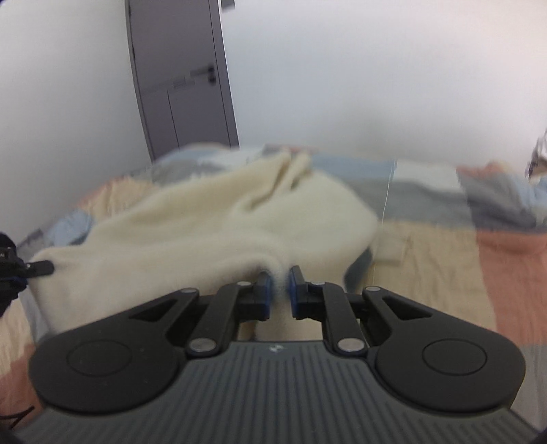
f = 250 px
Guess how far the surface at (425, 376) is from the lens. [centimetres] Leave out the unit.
4.2

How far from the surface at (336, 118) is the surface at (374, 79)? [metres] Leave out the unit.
0.275

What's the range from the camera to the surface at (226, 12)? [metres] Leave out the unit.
1.067

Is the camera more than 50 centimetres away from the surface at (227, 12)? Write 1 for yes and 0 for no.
1

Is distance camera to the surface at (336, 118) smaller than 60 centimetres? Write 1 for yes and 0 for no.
0

